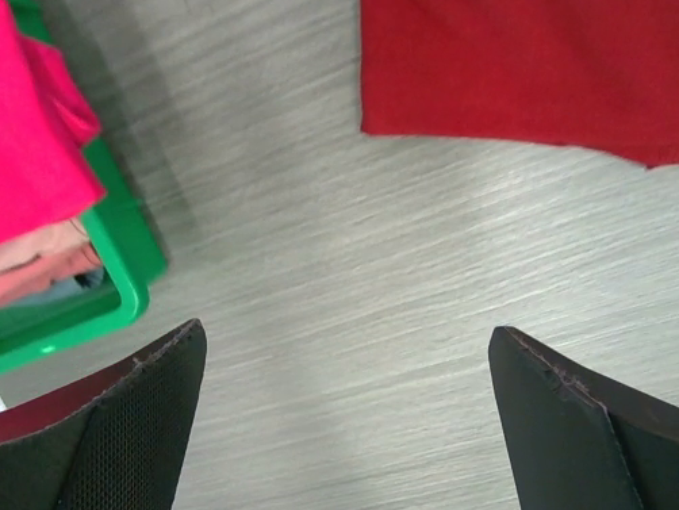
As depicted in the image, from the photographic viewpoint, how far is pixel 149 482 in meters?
0.109

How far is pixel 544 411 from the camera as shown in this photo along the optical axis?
10.6cm

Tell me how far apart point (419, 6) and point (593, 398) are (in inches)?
9.88

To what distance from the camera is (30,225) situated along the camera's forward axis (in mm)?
290

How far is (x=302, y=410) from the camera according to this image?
369 millimetres

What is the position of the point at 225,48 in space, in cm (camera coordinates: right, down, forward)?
(-6.6, -12.1, 31.5)

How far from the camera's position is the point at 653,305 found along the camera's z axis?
30.4 cm

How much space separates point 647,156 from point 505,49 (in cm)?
9.7

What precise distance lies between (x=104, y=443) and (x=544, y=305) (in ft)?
0.919

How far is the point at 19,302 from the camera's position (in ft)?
1.213

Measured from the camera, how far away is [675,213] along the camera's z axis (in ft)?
0.947

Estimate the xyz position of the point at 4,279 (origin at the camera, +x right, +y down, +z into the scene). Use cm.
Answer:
(-20.8, 1.5, 33.7)

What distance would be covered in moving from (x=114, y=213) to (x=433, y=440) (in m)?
0.251

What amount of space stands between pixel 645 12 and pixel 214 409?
359mm

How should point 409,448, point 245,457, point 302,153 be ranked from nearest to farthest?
1. point 302,153
2. point 409,448
3. point 245,457

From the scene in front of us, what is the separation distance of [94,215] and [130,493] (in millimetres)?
223

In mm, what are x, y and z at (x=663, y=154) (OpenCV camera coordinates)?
(176, -54, 279)

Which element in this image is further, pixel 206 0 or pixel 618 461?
pixel 206 0

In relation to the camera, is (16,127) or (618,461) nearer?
(618,461)

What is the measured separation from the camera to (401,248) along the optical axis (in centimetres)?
32.5

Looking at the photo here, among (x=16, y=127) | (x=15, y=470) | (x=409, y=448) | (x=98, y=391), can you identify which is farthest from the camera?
(x=409, y=448)

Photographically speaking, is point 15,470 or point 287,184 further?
point 287,184

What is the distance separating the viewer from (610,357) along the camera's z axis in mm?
317
